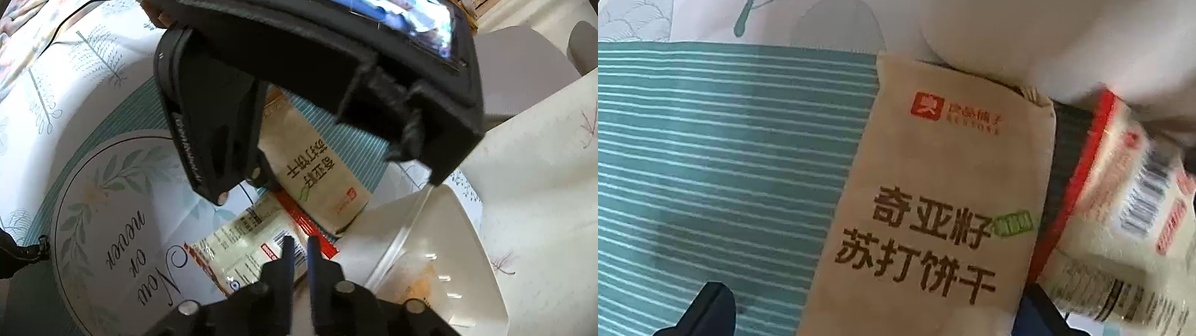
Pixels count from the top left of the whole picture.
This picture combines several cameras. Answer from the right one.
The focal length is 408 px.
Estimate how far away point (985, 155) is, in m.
0.114
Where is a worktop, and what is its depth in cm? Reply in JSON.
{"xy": [660, 156], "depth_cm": 12.3}
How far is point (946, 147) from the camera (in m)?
0.115
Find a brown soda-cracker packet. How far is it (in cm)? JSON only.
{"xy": [924, 262], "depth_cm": 10.8}
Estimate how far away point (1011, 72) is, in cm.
11.4
